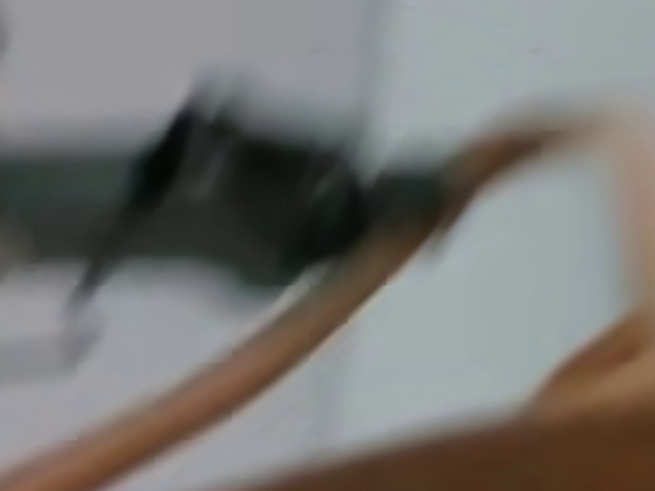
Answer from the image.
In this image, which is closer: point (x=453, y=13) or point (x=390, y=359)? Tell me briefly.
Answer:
Point (x=453, y=13), by the look of it.
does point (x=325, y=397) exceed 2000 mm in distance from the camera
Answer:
No
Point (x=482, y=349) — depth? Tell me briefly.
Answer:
Its depth is about 879 mm.
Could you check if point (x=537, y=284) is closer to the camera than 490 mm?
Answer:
No
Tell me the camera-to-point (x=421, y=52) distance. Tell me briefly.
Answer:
817 mm or so.
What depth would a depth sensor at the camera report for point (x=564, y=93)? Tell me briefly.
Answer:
It's 821 mm away.
